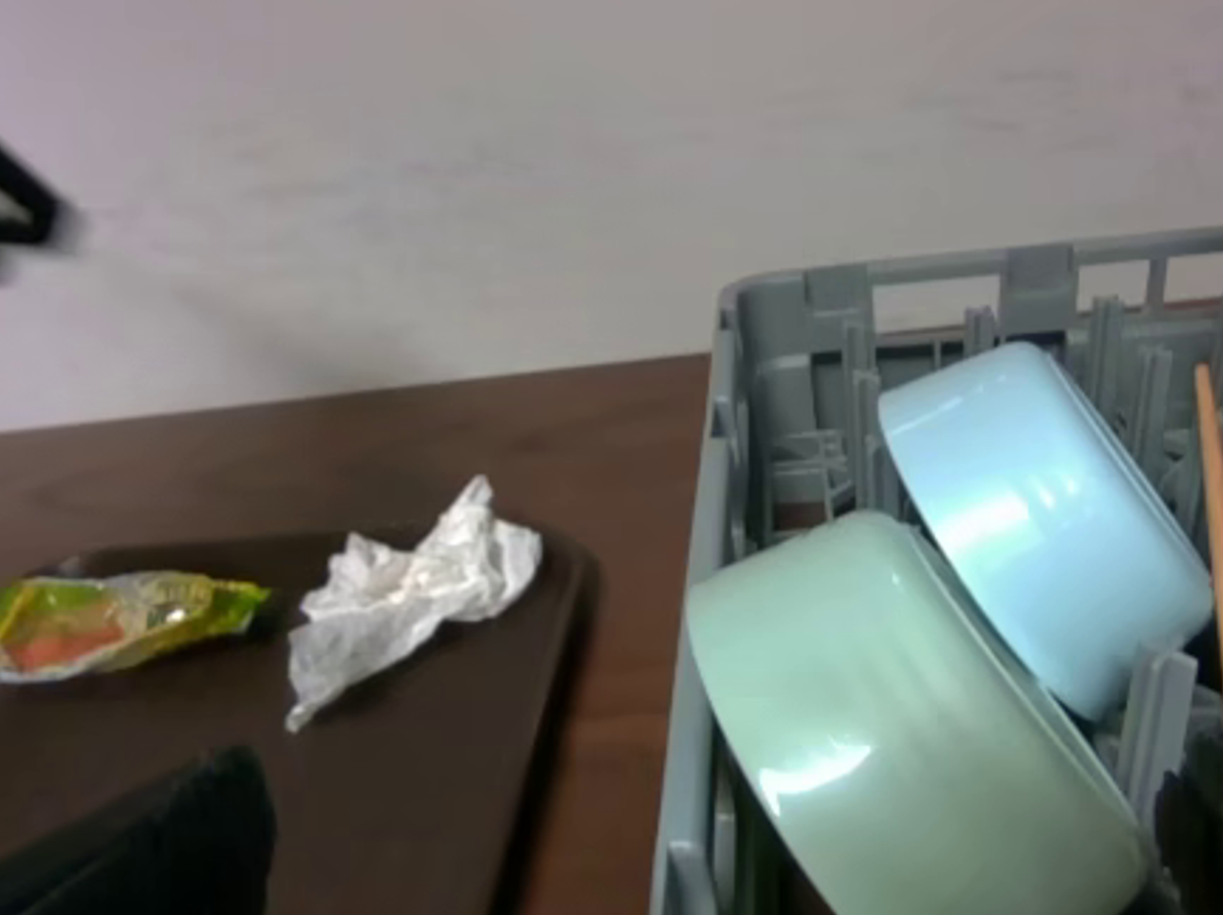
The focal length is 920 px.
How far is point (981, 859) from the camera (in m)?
0.16
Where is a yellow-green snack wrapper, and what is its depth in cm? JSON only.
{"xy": [63, 628], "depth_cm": 40.3}
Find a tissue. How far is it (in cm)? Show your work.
Pixel: (394, 588)
Edge pixels: (292, 651), (510, 525)
Span in pixels = sqrt((510 - 292)^2 + (651 - 525)^2) = 252 px
Actual span: about 10.1 cm
Distance = focal length * actual span / span in pixels = 920 * 10.1 / 252 = 36.9 cm
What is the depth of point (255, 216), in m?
0.58
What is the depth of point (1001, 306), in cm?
43.4
